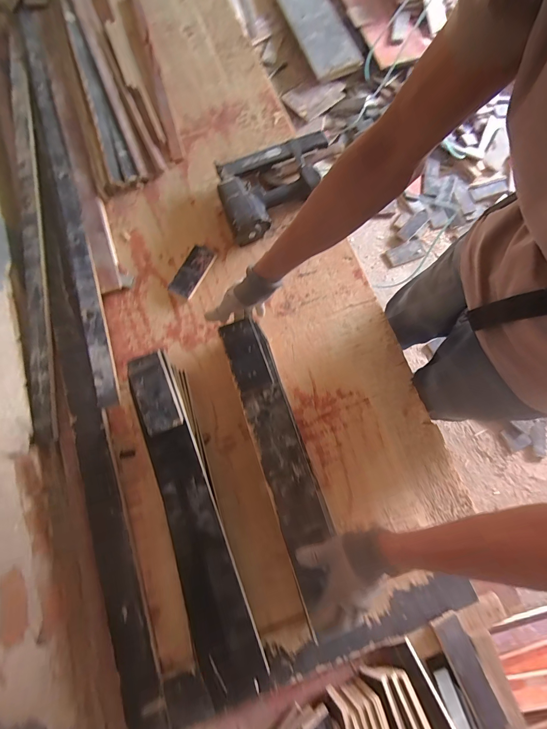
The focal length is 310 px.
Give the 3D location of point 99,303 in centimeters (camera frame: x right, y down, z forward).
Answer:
(-39.9, -13.9, 70.0)

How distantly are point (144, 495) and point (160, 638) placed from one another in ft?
0.826

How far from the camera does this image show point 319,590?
52.4 cm

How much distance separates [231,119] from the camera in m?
0.888

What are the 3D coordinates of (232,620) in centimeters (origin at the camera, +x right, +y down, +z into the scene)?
(-6.7, 42.5, 50.8)

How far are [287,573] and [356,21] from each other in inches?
102.65

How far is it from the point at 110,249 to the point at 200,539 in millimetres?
698

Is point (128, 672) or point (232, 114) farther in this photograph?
point (232, 114)

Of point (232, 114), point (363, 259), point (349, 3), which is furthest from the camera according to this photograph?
point (349, 3)

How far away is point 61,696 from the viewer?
501 mm

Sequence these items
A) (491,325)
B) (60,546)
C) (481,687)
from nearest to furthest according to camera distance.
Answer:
(491,325), (481,687), (60,546)

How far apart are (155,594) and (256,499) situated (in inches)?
10.04

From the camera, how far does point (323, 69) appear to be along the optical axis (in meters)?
1.665

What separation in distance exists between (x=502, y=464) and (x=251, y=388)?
1197mm

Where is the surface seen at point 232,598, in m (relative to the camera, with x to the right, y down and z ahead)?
(-0.068, 0.391, 0.512)

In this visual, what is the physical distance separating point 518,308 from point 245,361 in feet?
1.340

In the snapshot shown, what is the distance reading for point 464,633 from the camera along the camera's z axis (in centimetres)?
54.5

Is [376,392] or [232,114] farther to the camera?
[232,114]

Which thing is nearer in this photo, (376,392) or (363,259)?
(376,392)

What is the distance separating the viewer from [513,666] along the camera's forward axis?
0.980 metres

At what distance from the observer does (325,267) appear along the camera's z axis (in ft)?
2.495

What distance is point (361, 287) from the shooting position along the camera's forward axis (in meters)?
0.743

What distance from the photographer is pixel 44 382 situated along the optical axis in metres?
0.673
